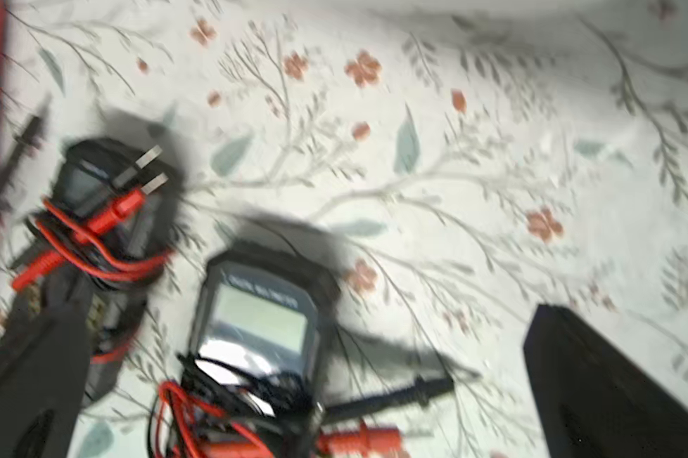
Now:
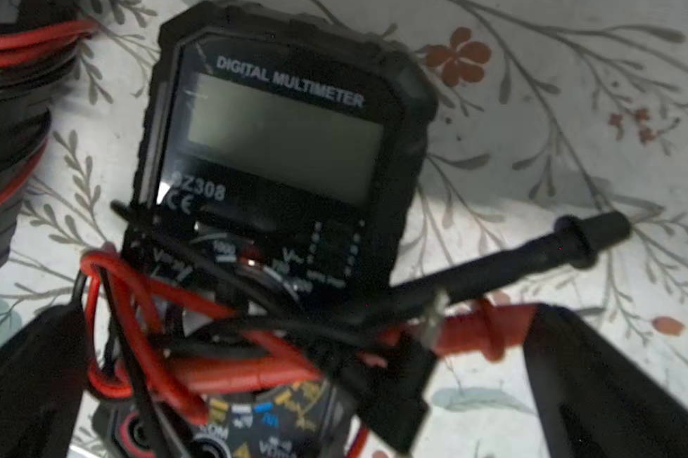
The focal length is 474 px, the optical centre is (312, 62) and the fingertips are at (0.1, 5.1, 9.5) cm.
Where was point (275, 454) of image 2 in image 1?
out of view
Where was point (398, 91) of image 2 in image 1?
[314, 299]
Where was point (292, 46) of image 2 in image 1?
[264, 274]
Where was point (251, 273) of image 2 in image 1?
[243, 397]
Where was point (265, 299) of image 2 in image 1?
[249, 413]
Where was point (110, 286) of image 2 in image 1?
[172, 400]
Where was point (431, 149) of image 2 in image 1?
[349, 330]
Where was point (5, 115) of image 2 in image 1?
[129, 300]
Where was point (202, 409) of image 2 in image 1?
out of view
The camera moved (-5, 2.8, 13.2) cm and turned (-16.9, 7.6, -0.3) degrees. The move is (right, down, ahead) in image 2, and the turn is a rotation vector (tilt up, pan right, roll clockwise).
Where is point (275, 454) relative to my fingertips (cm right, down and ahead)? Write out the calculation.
Same point in image 1: out of view, so can't triangulate
Estimated depth ≈ 11.6 cm
Right of the camera ≈ -0.9 cm
Down from the camera ≈ 9.0 cm
Offset = (right, down, depth) - fingertips = (-0.9, 9.0, 11.6) - (0.1, 5.1, 9.5) = (-1.0, 3.9, 2.1) cm
Between the fingers? no
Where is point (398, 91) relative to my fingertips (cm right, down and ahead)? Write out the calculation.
Same point in image 1: (314, 299)
Lens distortion: small
Corrected for the turn = (314, 299) rotated by (16.9, -7.6, 0.3) degrees = (252, 144)
Parallax in x = 252 - 398 = -146 px
Pixels from centre = 252 - 312 = -60 px
Depth = (focal length · move right - pixels from centre · move ahead) / parallax = (474 · (-5) - (-60) · 13.2) / (-146) = (-2370 - (-792)) / (-146) = -1578 / (-146) = 10.8 cm
Right of the camera = (x - centre x) · depth / focal length = (398 - 312) · 10.8 / 474 = 2.0 cm
Down from the camera = (y - centre y) · depth / focal length = (91 - 62) · 10.8 / 474 = 0.7 cm
Offset = (right, down, depth) - fingertips = (2.0, 0.7, 10.8) - (0.1, 5.1, 9.5) = (1.9, -4.4, 1.3) cm
Between the fingers? no
